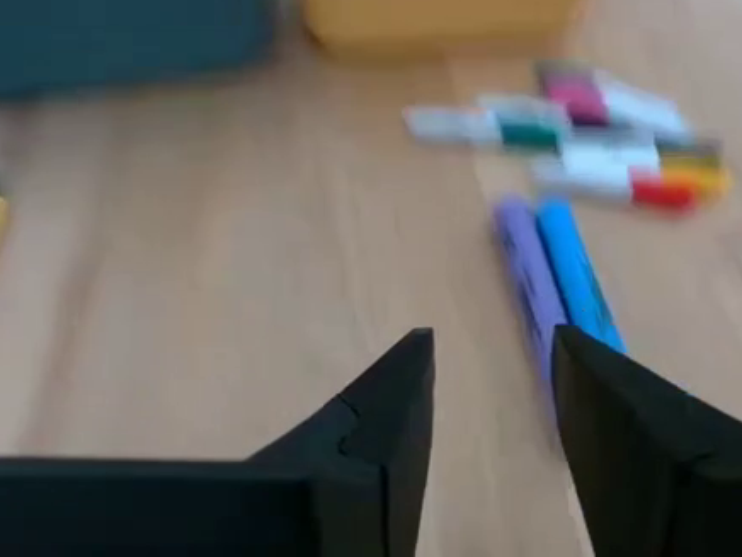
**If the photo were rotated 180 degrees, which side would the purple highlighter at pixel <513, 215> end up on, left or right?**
left

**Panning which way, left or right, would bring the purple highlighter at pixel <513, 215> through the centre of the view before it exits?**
right

